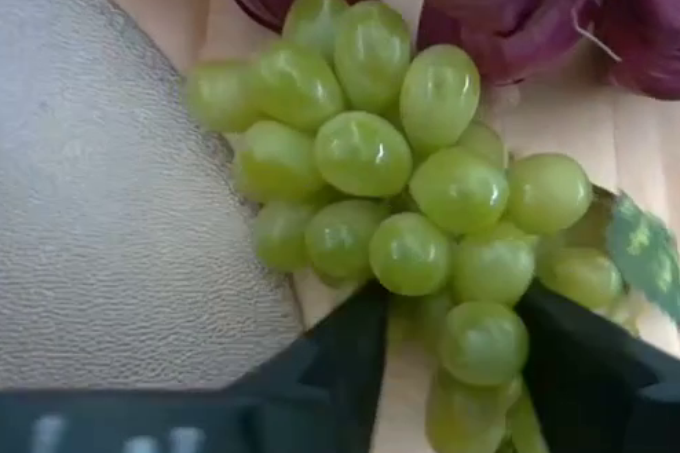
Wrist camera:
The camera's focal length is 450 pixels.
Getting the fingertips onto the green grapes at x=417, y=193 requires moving 0.007 meters to the left, 0.031 meters up and 0.006 meters back.
